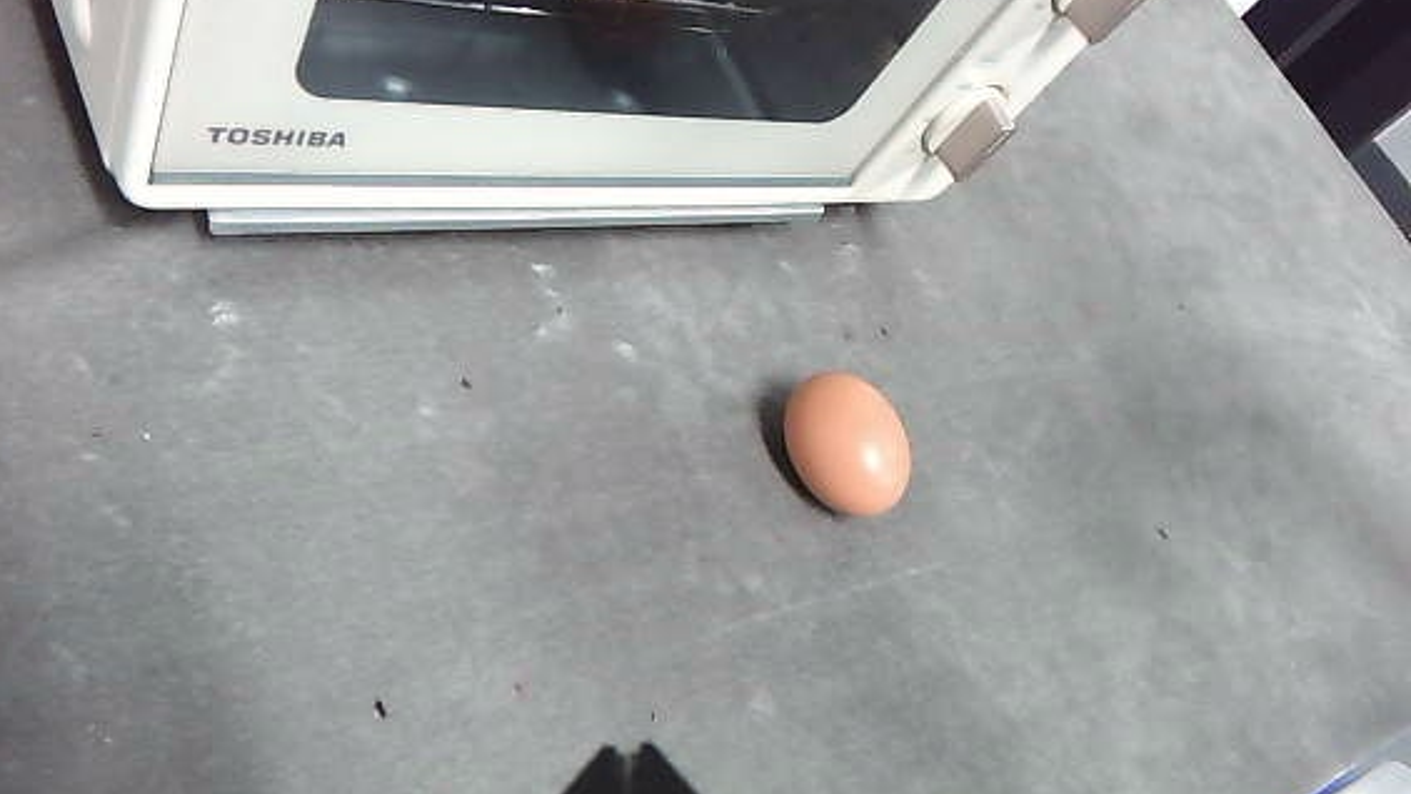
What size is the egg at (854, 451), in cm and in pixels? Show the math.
Real size: about 5.8 cm
Edges: (794, 391), (900, 497)
Size in pixels = sqrt((900 - 794)^2 + (497 - 391)^2) = 150 px
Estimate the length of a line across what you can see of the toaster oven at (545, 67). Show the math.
Real size: about 36.6 cm
Edges: (76, 67), (1060, 67)
Size in pixels = 1060 - 76 = 984 px
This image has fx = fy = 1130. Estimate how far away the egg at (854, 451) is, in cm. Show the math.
Depth = focal length * real size / size in pixels = 1130 * 5.8 / 150 = 43.7 cm
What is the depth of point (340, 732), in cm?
31.5
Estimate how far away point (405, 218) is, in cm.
39.1
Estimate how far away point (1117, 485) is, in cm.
54.8
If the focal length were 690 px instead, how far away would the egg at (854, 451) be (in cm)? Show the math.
Depth = focal length * real size / size in pixels = 690 * 5.8 / 150 = 26.7 cm
